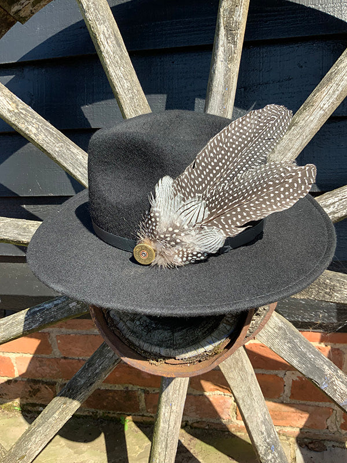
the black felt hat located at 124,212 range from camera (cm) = 68.4
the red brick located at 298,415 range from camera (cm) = 121.1
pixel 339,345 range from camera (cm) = 112.0
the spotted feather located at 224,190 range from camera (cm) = 65.3
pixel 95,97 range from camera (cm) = 110.3
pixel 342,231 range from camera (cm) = 106.1
